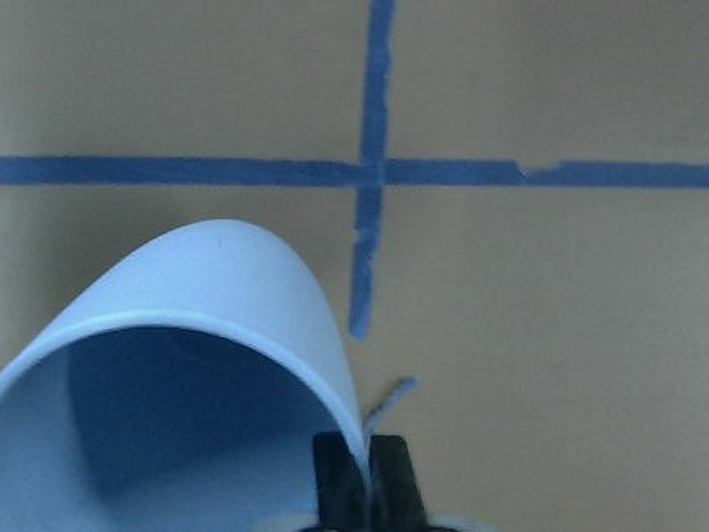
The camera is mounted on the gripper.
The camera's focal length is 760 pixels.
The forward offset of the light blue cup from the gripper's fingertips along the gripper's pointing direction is 6 centimeters.
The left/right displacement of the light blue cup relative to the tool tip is 5 centimeters to the left.
